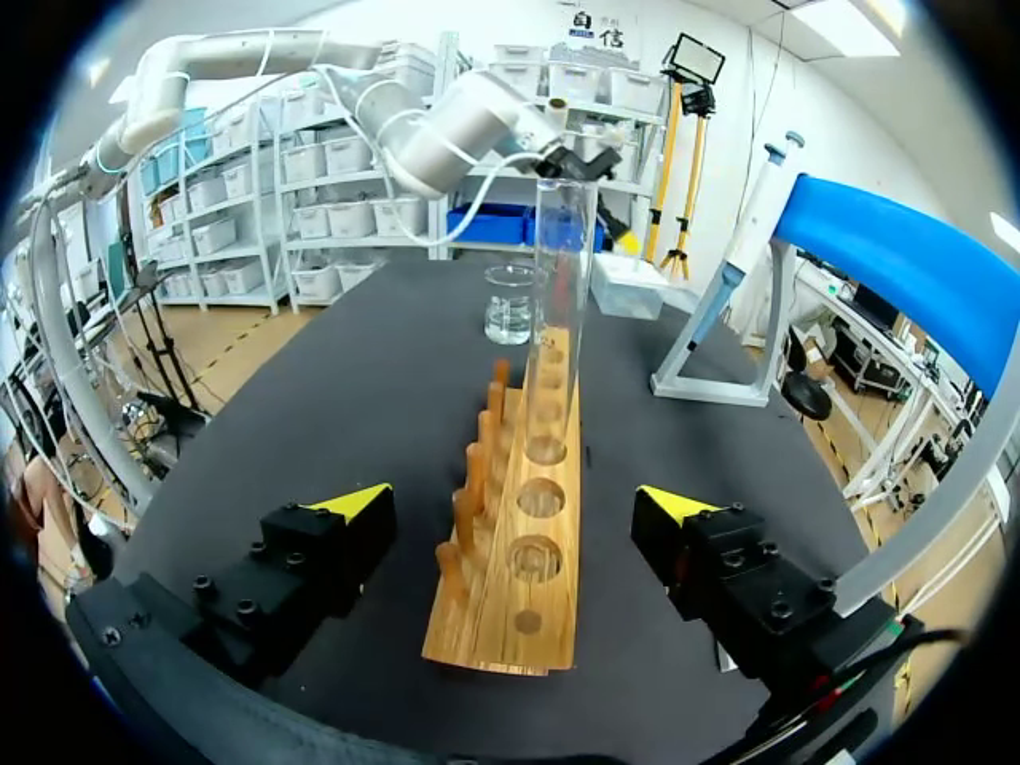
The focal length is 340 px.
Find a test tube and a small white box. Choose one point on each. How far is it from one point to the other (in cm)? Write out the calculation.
Test tube: pixel (564, 211), depth ≈ 9.6 cm
Small white box: pixel (353, 219), depth ≈ 169.2 cm
Difference in the image plane ≈ 131.7 cm
Depth difference = 169.2 - 9.6 = 159.6 cm
Straight-line distance = sqrt(difference in the image plane^2 + depth difference^2) = sqrt(131.7^2 + 159.6^2) = 206.9 cm
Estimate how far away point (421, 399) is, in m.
0.321
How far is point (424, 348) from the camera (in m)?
0.399
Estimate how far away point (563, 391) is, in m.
0.138
